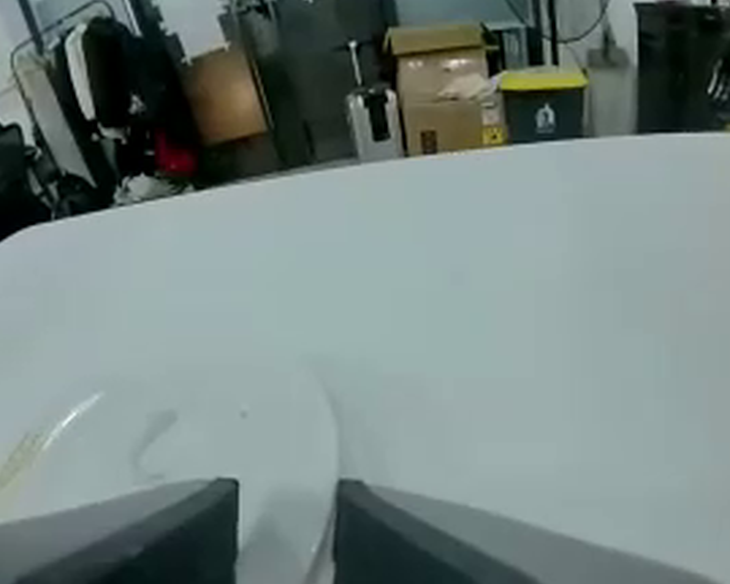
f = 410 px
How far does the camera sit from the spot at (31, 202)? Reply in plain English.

69.7 in, roughly.

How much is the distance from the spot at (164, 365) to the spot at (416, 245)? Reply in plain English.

7.0 in

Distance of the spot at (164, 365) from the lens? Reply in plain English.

Close to 8.5 in.

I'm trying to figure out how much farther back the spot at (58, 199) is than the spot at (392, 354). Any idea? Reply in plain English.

It's 87.4 in farther away.

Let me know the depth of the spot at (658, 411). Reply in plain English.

Around 5.8 in.

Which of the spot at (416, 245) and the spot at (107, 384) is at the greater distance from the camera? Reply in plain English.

My answer is the spot at (416, 245).

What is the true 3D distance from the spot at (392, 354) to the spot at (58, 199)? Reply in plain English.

Close to 126.7 in.

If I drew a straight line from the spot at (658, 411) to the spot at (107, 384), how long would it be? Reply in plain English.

~10.9 in

